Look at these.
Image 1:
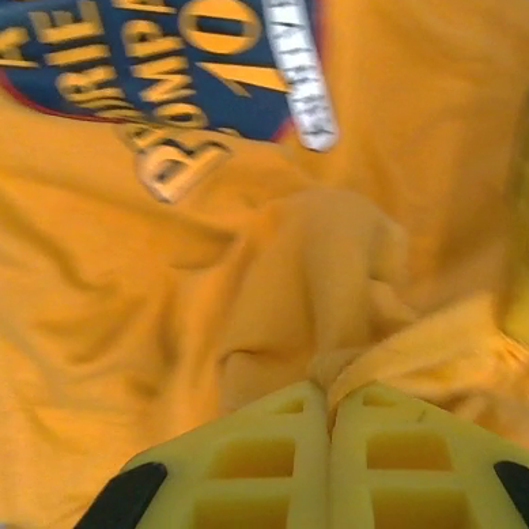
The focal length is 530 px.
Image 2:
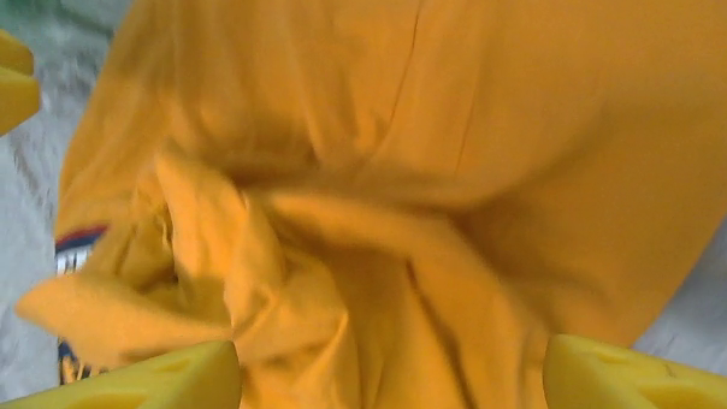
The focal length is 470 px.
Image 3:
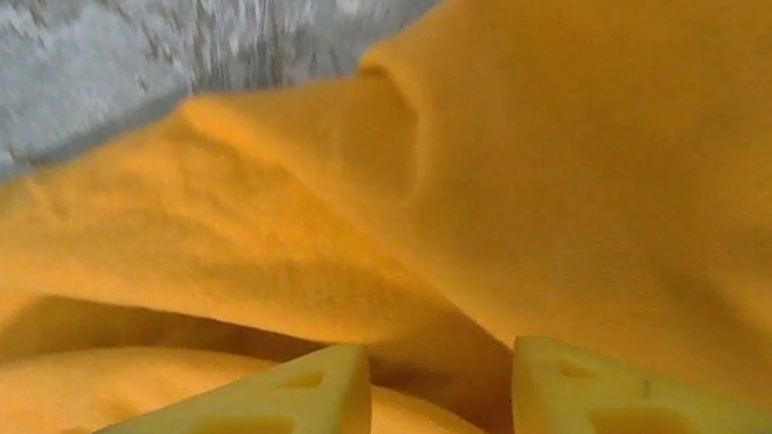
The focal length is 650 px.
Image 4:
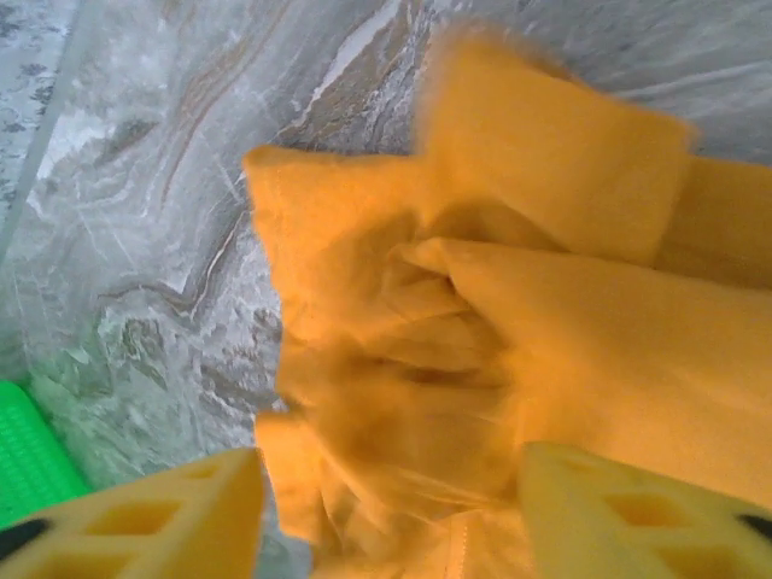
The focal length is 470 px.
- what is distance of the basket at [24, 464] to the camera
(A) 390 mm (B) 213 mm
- (A) 390 mm
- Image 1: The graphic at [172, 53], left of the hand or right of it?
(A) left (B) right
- (A) left
